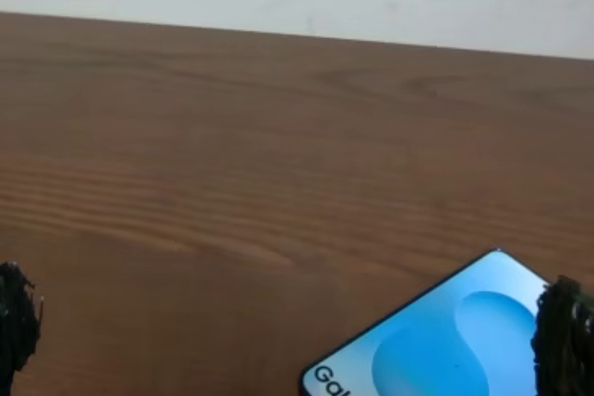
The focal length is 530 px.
Shift the hand to face the phone at x=437, y=365: how much over and up or down? Use cm. Use a full sentence.
To line the gripper up with the phone at x=437, y=365, it should move 7.7 cm right and 15.1 cm down.
Is the phone at x=437, y=365 still farther away than 15 cm along the line the tool tip is pointing?
no
